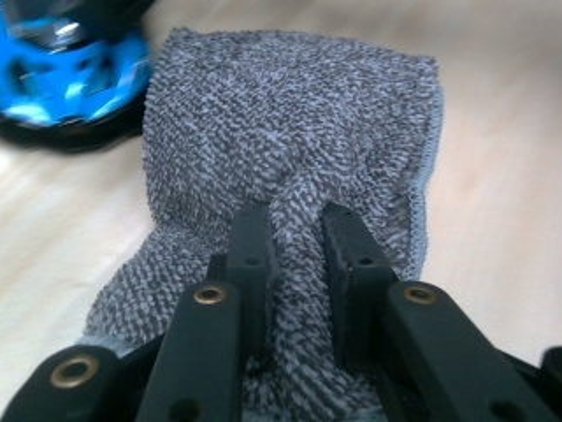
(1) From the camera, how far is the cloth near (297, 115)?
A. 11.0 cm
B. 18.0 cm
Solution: A
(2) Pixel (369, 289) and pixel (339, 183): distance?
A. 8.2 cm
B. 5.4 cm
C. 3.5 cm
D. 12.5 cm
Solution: C
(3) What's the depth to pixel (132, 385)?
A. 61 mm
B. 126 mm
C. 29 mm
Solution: A
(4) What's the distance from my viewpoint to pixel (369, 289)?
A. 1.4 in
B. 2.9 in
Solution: B
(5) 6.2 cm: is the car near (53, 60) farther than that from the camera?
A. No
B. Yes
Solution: B
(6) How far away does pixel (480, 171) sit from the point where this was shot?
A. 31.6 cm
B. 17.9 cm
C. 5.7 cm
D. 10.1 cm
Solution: B
